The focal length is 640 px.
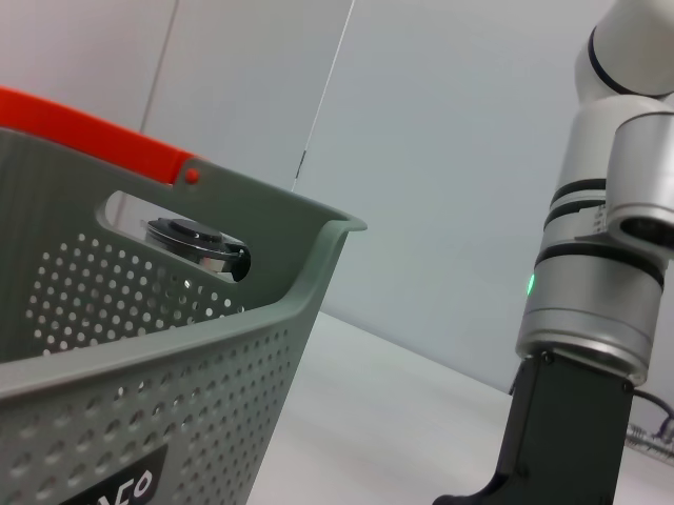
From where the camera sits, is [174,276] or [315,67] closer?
[174,276]

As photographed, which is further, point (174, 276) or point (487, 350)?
point (487, 350)

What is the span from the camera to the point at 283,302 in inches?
10.43

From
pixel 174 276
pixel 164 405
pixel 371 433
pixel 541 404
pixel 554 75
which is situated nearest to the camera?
pixel 164 405

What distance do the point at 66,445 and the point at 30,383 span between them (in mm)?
37

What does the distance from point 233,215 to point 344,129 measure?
51.9cm

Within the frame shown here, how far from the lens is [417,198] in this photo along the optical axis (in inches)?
33.19

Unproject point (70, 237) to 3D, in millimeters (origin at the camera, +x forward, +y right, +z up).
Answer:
(412, -166, 12)

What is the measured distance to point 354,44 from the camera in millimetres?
853

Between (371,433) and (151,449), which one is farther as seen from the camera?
(371,433)

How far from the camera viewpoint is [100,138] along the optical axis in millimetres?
405

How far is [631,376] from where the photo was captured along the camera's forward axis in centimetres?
34.0

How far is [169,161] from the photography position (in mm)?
395

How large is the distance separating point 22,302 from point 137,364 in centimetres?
29.2

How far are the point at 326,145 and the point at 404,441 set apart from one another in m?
0.449

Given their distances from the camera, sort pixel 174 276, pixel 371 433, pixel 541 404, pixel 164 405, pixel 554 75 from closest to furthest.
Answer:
pixel 164 405
pixel 541 404
pixel 174 276
pixel 371 433
pixel 554 75

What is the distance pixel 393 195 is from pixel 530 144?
18.2cm

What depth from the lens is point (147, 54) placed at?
0.551 meters

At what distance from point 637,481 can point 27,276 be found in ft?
2.041

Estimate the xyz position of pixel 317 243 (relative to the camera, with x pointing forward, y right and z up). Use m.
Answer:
(0.278, -0.006, 0.006)

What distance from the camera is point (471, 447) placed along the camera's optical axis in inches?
23.82

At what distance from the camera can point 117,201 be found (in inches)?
22.79

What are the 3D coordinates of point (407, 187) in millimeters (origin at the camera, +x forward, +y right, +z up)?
(846, 101, 91)
